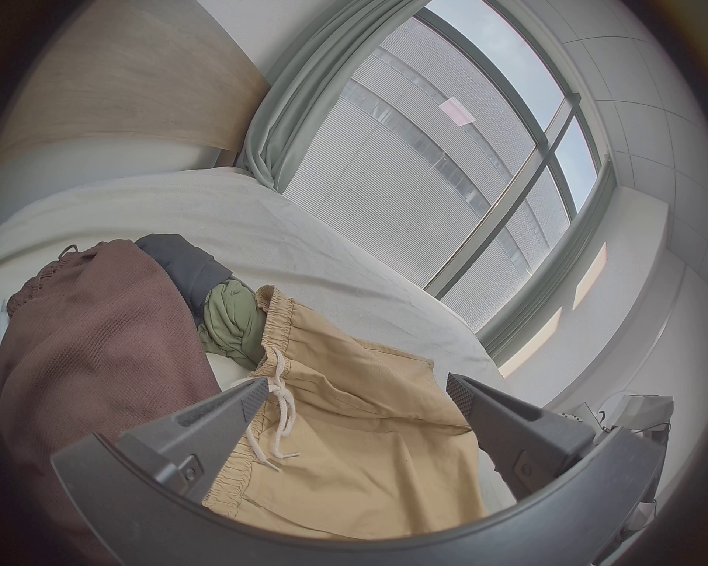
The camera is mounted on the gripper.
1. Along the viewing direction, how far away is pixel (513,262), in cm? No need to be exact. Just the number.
134
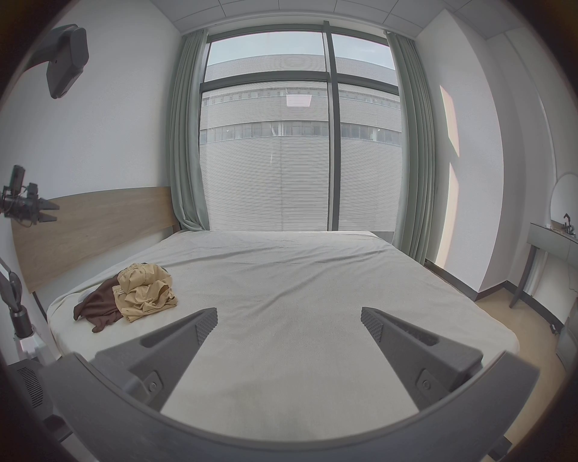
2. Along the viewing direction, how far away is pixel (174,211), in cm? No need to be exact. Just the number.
133
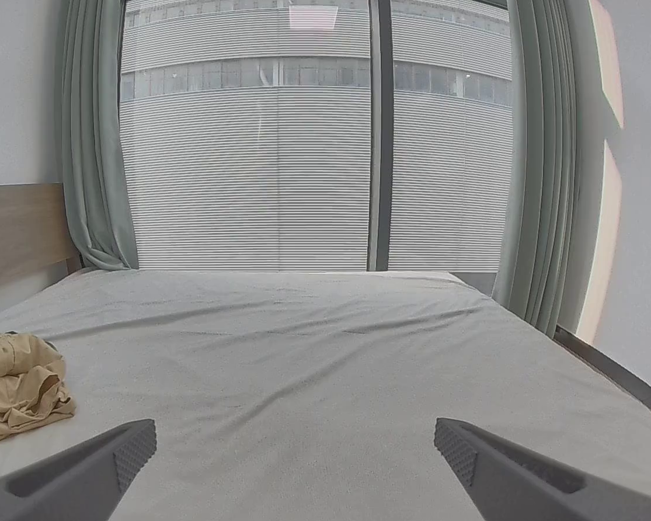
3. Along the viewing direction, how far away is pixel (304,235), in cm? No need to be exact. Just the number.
160
